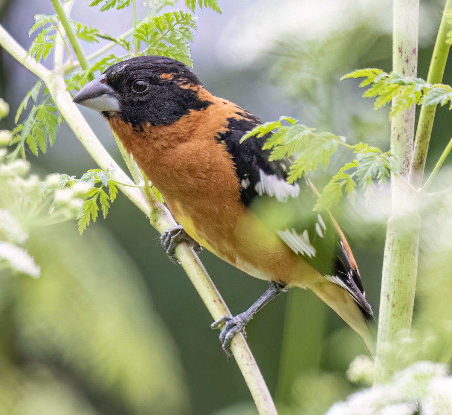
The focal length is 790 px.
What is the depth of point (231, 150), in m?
0.349
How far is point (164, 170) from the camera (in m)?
0.339
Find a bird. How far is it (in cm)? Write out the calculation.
Pixel: (226, 188)
Endpoints: (111, 66), (371, 349)
Apparent span = sqrt((371 - 111)**2 + (349 - 66)**2) = 384 px
Actual span ~ 17.0 cm
Distance from the camera = focal length * actual span / apparent span = 790 * 17.0 / 384 = 35.0 cm
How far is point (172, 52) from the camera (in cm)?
31.7
